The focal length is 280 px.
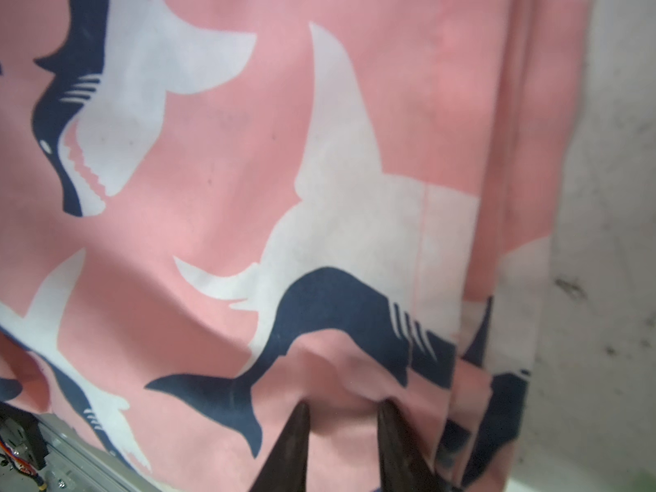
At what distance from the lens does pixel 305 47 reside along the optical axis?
0.222 feet

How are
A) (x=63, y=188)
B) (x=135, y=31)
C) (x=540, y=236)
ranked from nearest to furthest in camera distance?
(x=540, y=236)
(x=135, y=31)
(x=63, y=188)

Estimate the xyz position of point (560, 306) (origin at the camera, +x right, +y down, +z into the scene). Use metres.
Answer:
(0.056, 0.014, 0.062)

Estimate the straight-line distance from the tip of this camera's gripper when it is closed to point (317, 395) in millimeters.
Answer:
11

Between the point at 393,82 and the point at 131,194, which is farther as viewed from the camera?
the point at 131,194

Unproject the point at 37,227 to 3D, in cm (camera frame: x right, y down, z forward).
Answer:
(-11.7, -0.7, 12.0)

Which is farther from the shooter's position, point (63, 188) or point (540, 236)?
point (63, 188)

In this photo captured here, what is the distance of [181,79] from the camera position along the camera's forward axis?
0.085 meters

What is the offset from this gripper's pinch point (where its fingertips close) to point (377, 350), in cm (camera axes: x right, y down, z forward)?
(1.0, -2.5, -1.1)

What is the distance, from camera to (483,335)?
0.071 metres

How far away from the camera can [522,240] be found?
0.062 metres

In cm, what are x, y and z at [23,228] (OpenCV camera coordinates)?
(-12.3, -0.6, 12.0)

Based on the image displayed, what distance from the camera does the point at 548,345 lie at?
66 millimetres

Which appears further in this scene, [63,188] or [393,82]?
[63,188]

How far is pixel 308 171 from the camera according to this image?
0.242ft

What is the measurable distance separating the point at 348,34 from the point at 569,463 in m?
0.120

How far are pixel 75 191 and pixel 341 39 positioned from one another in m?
0.113

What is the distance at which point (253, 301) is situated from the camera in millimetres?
94

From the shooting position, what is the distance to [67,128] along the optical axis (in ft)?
0.352

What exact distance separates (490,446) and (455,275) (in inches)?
2.10

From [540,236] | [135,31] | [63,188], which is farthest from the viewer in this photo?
[63,188]

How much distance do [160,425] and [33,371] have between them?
8.0 centimetres

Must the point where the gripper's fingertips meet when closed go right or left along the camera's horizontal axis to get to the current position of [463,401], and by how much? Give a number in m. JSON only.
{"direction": "right", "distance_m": 0.035}

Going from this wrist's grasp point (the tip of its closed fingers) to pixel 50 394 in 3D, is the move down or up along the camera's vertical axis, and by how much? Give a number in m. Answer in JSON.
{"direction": "down", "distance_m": 0.020}

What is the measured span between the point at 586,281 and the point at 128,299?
5.75 inches

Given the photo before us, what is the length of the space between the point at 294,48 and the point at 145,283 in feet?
0.304

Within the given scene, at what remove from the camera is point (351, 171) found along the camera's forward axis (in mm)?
69
